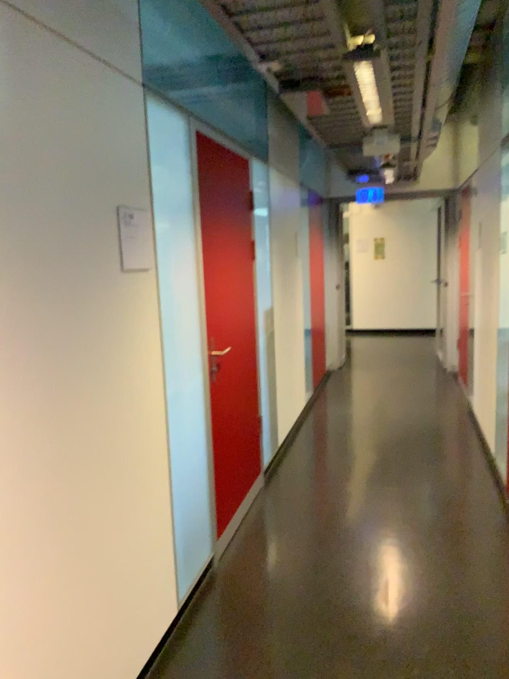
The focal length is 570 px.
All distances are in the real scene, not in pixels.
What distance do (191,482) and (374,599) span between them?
947 millimetres

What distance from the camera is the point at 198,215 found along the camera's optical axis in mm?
2652

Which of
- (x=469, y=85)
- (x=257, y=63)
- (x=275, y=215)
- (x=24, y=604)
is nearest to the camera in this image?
(x=24, y=604)

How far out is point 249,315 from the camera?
11.4ft

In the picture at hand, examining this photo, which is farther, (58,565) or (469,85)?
(469,85)

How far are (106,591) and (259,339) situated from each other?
215cm

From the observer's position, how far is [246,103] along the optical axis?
3793 mm

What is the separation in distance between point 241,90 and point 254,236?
1.05 meters

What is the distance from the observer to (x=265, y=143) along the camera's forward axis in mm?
3920

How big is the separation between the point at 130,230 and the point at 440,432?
355 centimetres

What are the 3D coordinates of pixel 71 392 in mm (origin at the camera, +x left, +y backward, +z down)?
(515, -1612, 171)

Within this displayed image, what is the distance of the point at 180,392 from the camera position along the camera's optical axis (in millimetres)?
2447

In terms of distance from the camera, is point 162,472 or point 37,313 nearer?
point 37,313

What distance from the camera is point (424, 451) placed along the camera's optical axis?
168 inches

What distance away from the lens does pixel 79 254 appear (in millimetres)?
1651

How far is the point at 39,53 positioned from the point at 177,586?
2027 mm

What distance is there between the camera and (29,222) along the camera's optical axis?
4.67 ft

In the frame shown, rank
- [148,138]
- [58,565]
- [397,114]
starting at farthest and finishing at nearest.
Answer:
[397,114], [148,138], [58,565]

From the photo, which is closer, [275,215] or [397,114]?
[397,114]

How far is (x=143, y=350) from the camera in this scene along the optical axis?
2.07 meters

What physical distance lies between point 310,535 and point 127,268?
1.89 metres

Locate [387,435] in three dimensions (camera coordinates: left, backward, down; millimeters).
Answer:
(-1100, -4680, 847)

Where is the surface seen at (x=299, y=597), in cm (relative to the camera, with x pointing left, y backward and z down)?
(-20, -252, 117)
